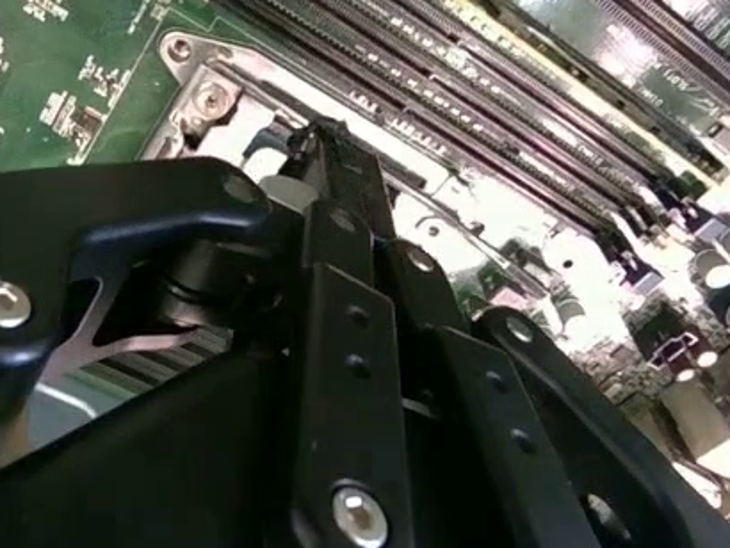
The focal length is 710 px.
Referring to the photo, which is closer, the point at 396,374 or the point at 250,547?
the point at 250,547

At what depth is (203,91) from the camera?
16.5 cm

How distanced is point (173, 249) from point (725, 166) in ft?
0.467

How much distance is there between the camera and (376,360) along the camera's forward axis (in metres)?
0.089

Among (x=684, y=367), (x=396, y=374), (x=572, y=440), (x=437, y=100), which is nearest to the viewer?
(x=396, y=374)

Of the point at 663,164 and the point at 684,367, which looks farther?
the point at 684,367

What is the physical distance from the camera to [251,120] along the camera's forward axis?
170 mm

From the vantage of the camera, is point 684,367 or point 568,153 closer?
point 568,153

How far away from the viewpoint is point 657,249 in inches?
7.69

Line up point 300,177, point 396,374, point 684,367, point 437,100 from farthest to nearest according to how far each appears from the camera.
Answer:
point 684,367 > point 437,100 > point 300,177 > point 396,374

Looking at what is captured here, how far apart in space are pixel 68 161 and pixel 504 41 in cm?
11.6

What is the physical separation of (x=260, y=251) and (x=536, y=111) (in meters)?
0.099

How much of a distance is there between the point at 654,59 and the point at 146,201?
5.37 inches

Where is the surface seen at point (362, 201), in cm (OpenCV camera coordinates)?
(-0.1, -1.4, 13.8)

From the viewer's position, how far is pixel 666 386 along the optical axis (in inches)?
9.90

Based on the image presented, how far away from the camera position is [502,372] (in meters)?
0.101

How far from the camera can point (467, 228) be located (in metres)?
0.204

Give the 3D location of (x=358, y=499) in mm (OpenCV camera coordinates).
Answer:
(-1, 21, 69)

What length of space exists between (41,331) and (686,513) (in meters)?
0.083

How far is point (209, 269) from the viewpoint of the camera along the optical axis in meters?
0.108

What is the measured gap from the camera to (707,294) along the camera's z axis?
0.749 ft

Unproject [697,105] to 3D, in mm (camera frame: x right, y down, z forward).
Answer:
(85, -44, 188)

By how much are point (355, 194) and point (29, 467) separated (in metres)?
0.089
